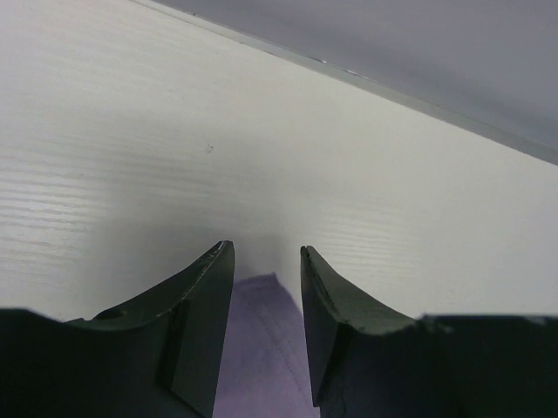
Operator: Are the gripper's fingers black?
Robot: Yes, they're black.
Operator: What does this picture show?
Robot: A close view of a pale surface with two black gripper fingers on either side of a piece of purplish-grey material.
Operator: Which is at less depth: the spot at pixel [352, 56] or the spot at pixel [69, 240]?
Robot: spot at pixel [69, 240]
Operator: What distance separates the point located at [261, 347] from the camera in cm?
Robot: 17.3
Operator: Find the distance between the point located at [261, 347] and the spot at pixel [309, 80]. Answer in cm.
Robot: 14.1
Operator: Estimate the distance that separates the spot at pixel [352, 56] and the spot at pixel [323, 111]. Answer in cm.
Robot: 3.5
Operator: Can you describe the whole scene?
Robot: Two black gripper fingers reach up from the bottom of the view, with a purplish-grey piece of material between them. Behind them is a plain, pale surface with soft shadows and faint streaks. A grey band with a straight edge runs diagonally across the upper right corner.
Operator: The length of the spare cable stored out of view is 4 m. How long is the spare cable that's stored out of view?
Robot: The spare cable is 4 m long.
